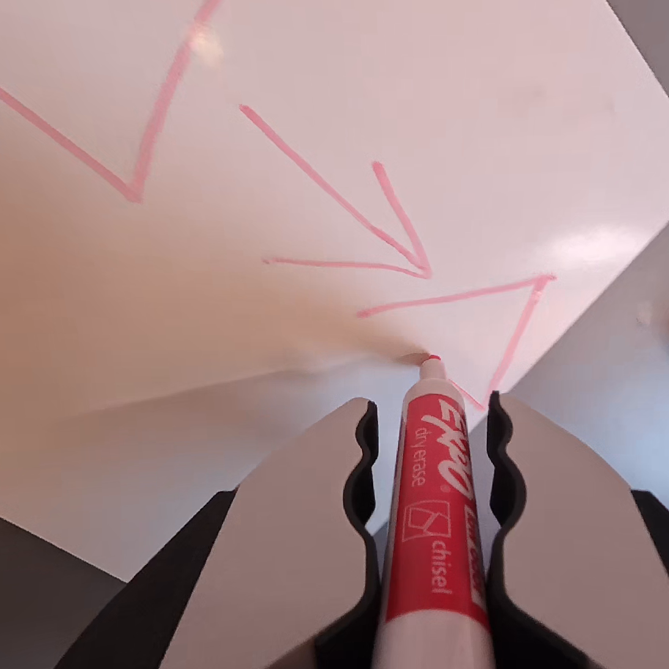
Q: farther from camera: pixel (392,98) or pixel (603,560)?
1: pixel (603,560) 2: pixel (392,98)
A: 2: pixel (392,98)
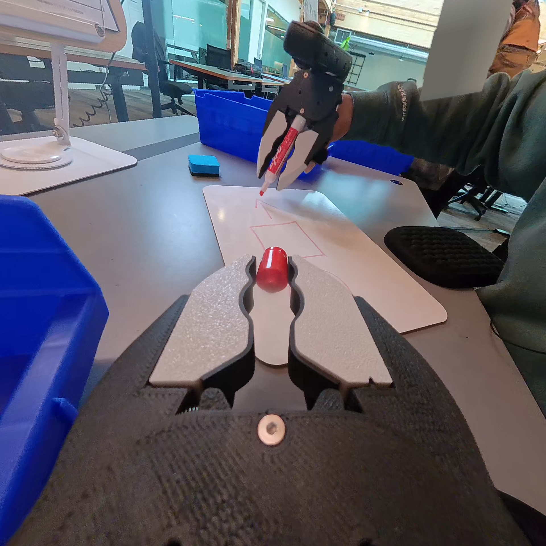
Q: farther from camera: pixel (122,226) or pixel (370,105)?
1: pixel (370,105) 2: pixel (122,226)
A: 1: pixel (370,105)
